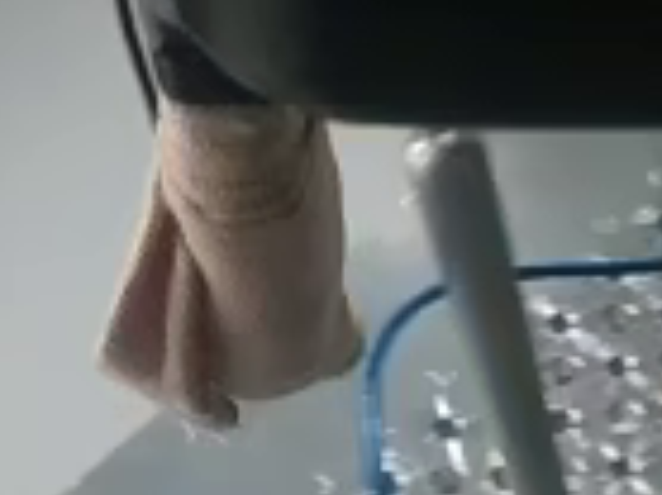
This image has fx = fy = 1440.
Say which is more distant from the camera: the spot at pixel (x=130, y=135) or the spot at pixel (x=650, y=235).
The spot at pixel (x=130, y=135) is the farther one.
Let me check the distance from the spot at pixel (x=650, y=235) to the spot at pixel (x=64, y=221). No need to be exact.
Straight line: 103 cm.
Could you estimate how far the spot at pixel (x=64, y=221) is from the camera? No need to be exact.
135 cm.
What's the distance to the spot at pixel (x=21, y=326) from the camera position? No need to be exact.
130 cm, roughly.
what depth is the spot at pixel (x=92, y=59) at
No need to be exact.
I'd say 147 cm.
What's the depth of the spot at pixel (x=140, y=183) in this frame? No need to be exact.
Estimated at 136 cm.
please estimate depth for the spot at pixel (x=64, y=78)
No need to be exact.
Maybe 146 cm.
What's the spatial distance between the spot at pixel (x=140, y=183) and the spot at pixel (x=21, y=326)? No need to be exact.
About 17 cm, straight-line.
